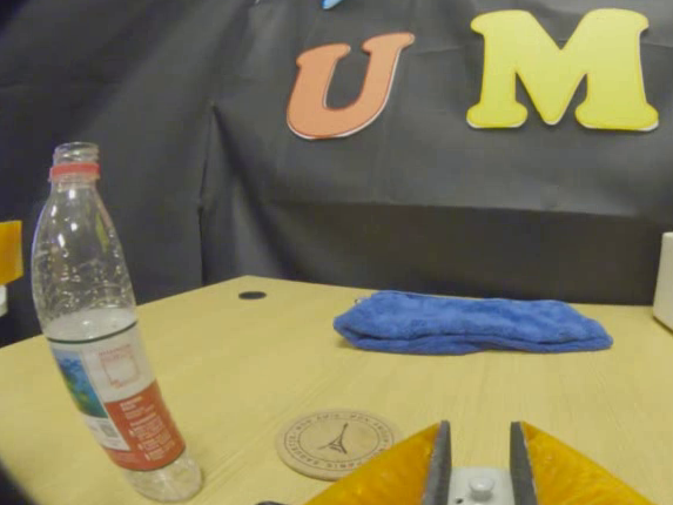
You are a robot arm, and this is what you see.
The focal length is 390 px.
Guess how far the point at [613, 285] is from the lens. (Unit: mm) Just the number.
521
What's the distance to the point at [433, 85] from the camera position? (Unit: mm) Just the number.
692
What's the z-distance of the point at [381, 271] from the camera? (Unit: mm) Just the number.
756
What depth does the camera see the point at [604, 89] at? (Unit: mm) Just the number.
493
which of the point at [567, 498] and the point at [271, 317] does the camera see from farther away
point at [271, 317]
